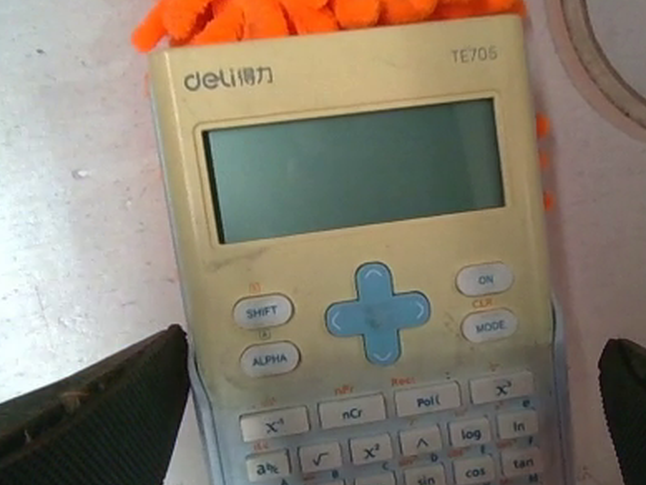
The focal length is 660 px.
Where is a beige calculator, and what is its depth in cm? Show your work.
Pixel: (354, 171)
Edge pixels: (193, 379), (560, 333)
Size in the image = √((560 − 193)² + (379 − 333)²) = 370 px
True size ≈ 7.9 cm
Depth = focal length × true size / size in the image = 660 × 7.9 / 370 = 14.1 cm
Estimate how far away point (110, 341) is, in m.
0.172
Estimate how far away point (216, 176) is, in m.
0.131
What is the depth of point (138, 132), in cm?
17.2
